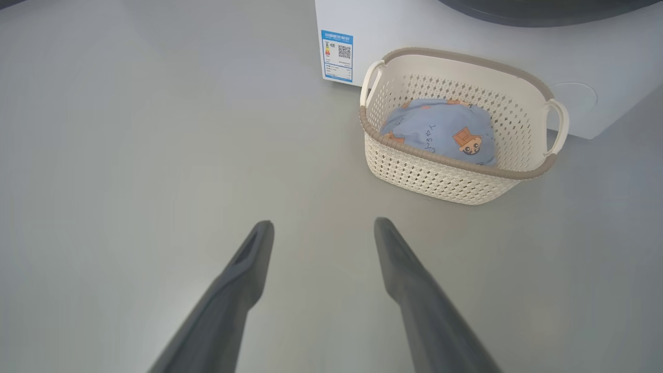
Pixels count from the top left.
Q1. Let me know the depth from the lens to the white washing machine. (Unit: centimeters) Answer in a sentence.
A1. In this image, the depth of the white washing machine is roughly 41.4 centimetres.

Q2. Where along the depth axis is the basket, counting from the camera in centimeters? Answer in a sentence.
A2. The basket is at a depth of 38.7 centimetres.

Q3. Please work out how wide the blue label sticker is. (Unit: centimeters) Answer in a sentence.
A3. A gripper closing on the blue label sticker needs an opening of about 6.4 centimetres.

